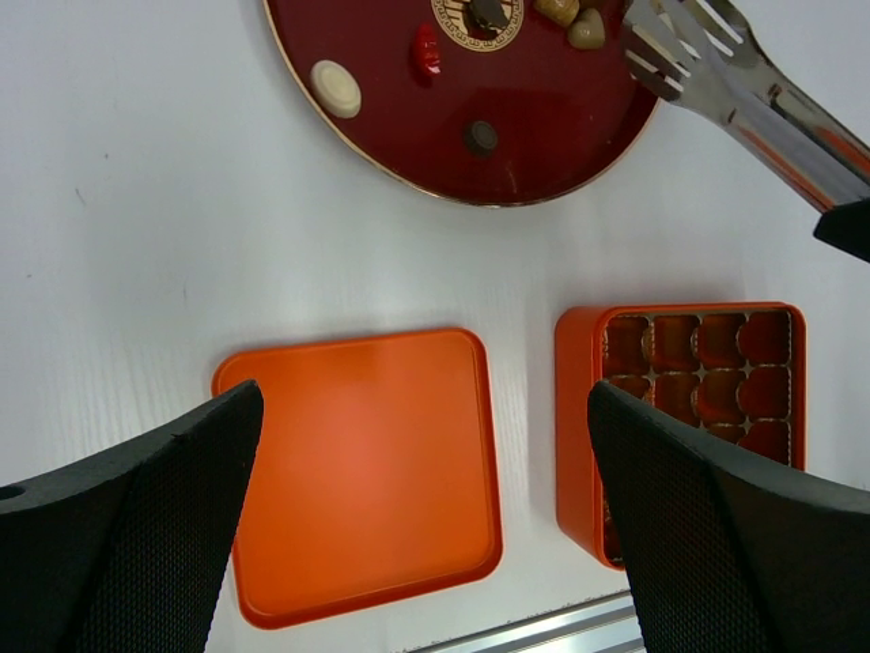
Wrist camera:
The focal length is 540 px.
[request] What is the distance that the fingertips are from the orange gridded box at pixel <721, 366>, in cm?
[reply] 33.0
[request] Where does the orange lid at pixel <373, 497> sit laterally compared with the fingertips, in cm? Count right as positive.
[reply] -4.0
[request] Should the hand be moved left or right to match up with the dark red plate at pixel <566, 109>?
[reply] right
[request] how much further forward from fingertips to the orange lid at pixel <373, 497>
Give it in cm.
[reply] 6.7
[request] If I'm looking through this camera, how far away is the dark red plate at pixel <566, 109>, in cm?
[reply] 39.9
